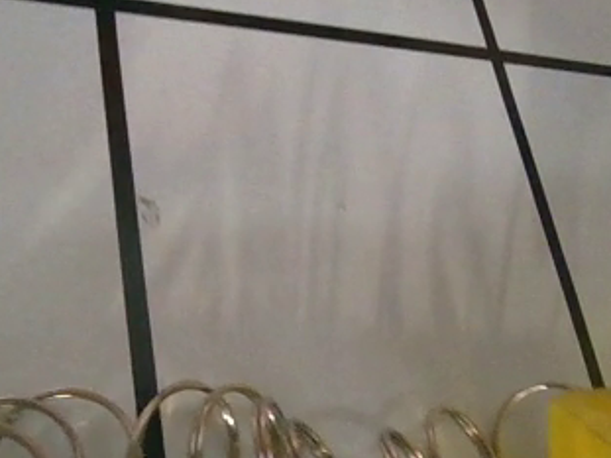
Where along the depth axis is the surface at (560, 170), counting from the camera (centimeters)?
~19.3 cm
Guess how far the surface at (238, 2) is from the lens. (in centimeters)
~16.5 cm
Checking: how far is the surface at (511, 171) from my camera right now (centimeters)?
~18.4 cm
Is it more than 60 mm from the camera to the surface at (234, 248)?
yes
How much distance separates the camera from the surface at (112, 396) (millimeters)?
~121 mm
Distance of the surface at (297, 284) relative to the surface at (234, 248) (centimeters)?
~1.4 cm
